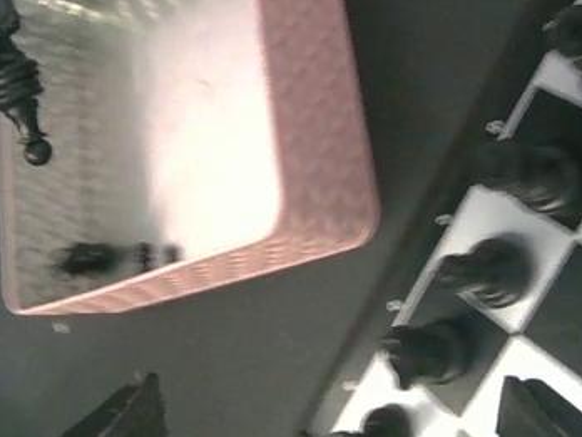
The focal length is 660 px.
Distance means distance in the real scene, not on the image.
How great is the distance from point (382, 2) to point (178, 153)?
0.119m

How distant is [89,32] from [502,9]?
9.46 inches

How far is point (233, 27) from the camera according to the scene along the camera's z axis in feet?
0.937

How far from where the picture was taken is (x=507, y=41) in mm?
205

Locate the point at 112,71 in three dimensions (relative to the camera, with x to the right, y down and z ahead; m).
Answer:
(-0.095, -0.078, 0.348)

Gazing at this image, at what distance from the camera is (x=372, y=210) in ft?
0.760

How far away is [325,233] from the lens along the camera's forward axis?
8.46 inches

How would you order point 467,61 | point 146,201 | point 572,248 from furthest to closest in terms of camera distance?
point 146,201 → point 467,61 → point 572,248

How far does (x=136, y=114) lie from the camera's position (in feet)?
1.081

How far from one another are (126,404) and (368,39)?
18.8 centimetres

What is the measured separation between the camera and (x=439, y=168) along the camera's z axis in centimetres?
20.2

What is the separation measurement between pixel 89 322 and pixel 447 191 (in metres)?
0.222

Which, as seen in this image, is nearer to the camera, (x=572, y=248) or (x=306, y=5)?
(x=572, y=248)

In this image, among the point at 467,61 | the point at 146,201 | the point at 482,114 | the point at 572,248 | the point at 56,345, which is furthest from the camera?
the point at 56,345

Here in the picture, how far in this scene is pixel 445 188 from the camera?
0.654 feet

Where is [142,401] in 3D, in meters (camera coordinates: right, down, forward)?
(-0.019, 0.024, 0.088)

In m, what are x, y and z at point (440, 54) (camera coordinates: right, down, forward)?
(0.051, -0.056, 0.220)

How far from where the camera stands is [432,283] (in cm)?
19.9

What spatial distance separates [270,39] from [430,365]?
0.111m

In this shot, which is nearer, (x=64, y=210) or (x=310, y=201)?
(x=310, y=201)

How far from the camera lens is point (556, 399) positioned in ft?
0.265

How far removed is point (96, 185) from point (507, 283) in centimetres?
23.8
